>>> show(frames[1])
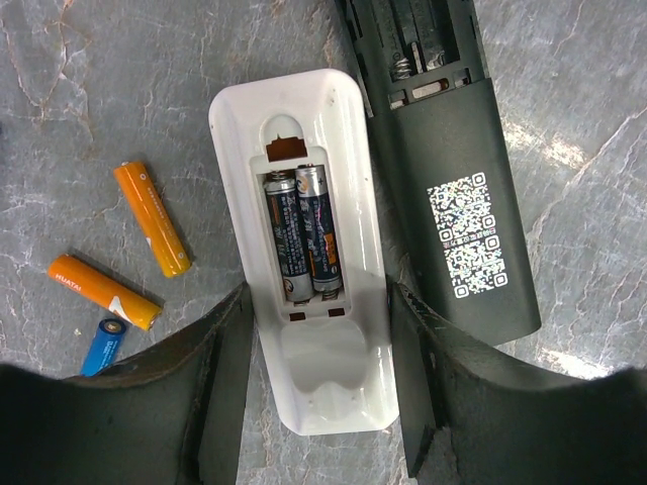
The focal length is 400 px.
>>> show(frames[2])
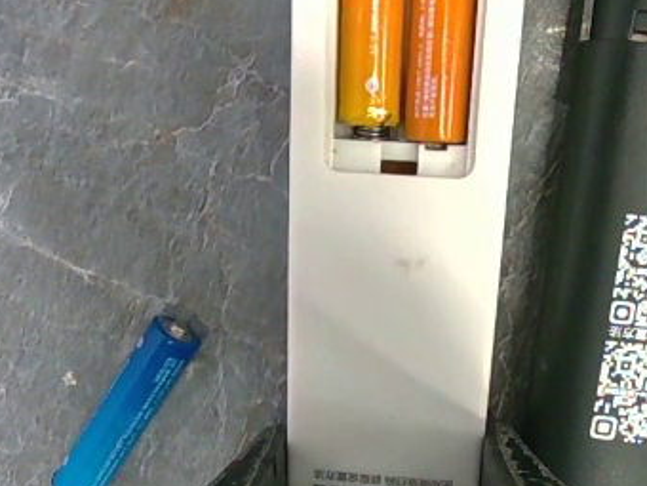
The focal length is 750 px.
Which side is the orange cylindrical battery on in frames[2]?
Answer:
right
